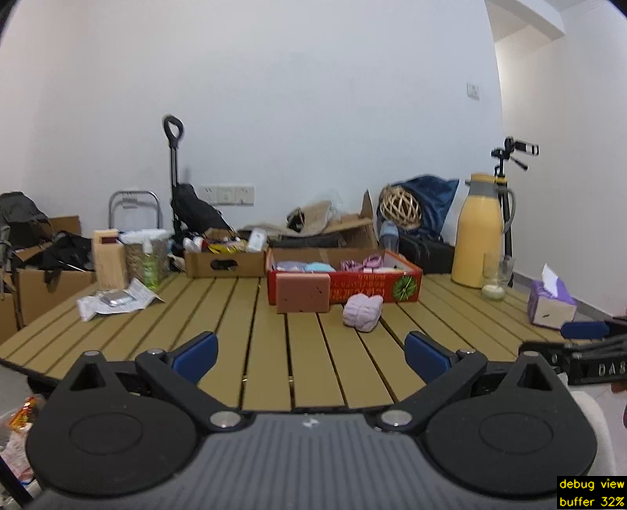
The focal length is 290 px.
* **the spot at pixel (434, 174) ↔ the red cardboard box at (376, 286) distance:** 1023mm.
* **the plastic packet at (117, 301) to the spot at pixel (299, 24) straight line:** 1404mm.
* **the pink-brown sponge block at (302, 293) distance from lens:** 528mm.
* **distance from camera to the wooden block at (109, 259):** 560mm.
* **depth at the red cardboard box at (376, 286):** 575mm.
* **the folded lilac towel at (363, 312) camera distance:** 470mm.
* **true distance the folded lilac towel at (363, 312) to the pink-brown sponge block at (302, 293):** 119mm.
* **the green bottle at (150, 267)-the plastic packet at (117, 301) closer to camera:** The plastic packet.
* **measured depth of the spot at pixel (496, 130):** 1308mm.
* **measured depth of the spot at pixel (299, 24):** 1080mm.
